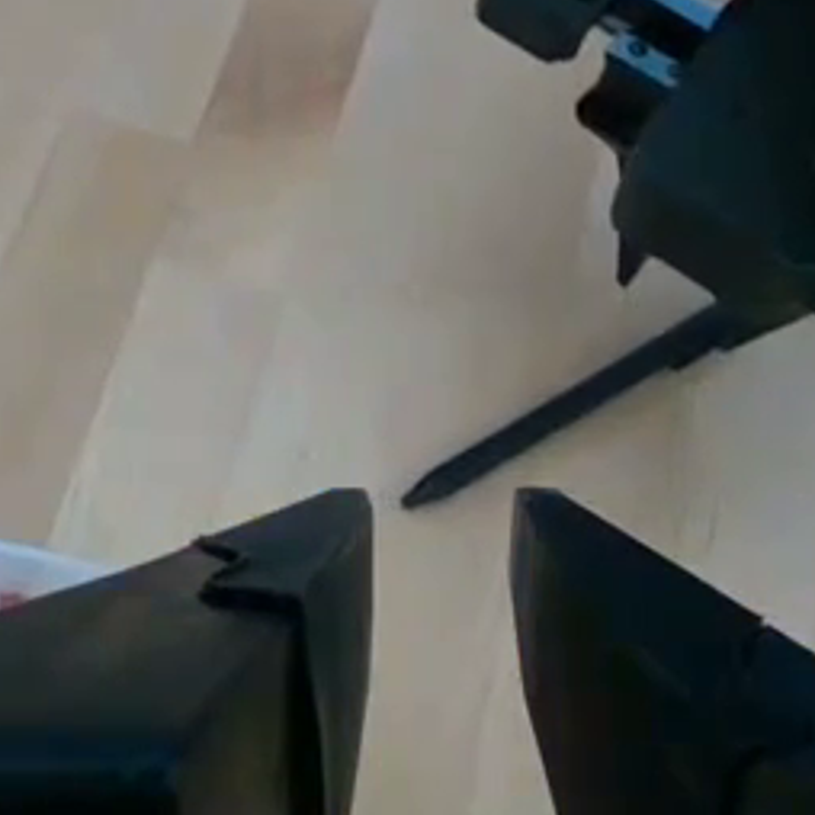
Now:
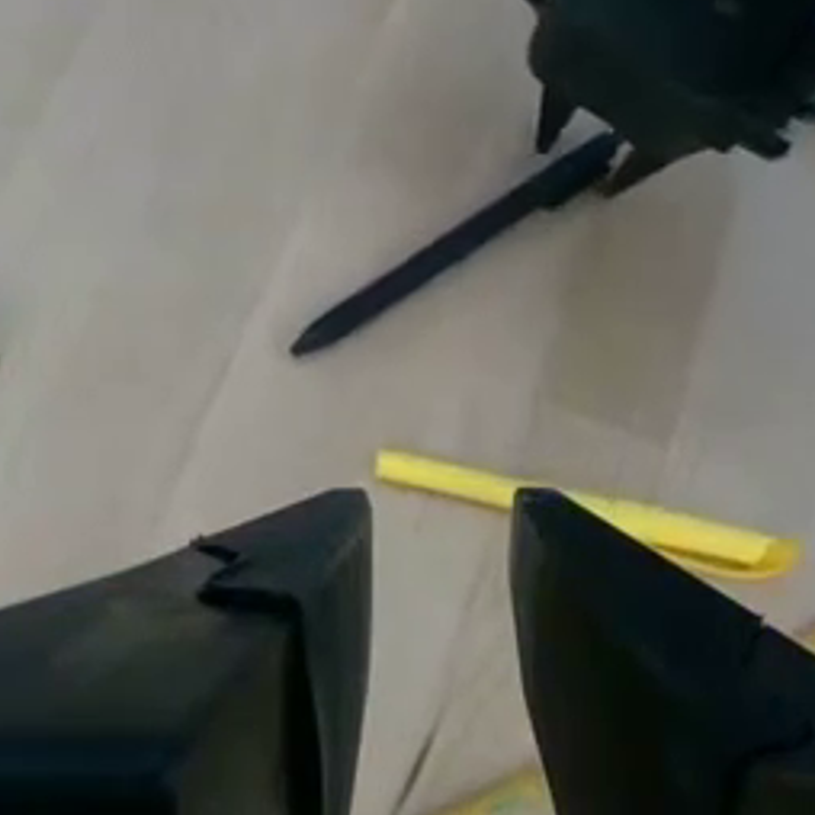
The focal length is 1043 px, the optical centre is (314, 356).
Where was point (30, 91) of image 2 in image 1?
[229, 404]
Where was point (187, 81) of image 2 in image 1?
[387, 368]
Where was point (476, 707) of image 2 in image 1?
out of view
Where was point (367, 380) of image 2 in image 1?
hidden
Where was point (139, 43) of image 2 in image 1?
[330, 333]
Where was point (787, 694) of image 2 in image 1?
on the gripper
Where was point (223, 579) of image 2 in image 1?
on the gripper
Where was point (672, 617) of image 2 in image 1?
on the gripper
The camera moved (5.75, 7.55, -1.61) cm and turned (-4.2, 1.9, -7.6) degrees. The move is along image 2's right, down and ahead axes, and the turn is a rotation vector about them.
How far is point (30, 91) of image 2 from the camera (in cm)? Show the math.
Same point in image 1: (229, 404)
Lens distortion: small
With the camera's turn undone = (229, 404) rotated by (4.2, -1.9, 7.6) degrees = (194, 314)
Shift in y = 314 - 91 = 223 px
Pixels from centre = 314 - 356 = -42 px
Depth = (focal length * move down - pixels from centre * move ahead) / shift = (1043 * 7.55 - (-42) * (-1.61)) / 223 = (7874.65 - 67.62) / 223 = 7807.03 / 223 = 35.0 cm
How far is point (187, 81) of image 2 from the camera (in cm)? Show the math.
Same point in image 1: (387, 368)
Lens distortion: small
With the camera's turn undone = (387, 368) rotated by (4.2, -1.9, 7.6) degrees = (355, 299)
Shift in y = 299 - 81 = 218 px
Pixels from centre = 299 - 356 = -57 px
Depth = (focal length * move down - pixels from centre * move ahead) / shift = (1043 * 7.55 - (-57) * (-1.61)) / 218 = (7874.65 - 91.77) / 218 = 7782.88 / 218 = 35.7 cm
